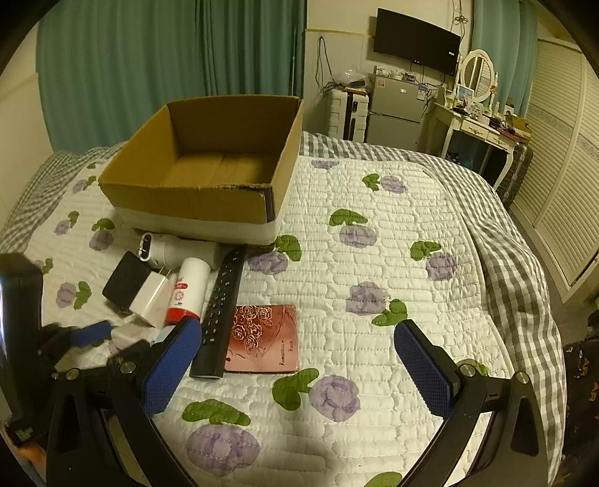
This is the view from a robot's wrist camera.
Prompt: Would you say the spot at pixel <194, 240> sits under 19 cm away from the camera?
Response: nope

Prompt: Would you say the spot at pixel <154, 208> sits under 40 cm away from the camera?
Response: yep

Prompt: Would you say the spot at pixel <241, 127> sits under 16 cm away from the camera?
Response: nope

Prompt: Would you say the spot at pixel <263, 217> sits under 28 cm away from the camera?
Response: yep

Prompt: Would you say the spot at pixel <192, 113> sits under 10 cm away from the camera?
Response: nope

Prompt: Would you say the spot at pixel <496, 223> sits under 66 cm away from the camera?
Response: yep

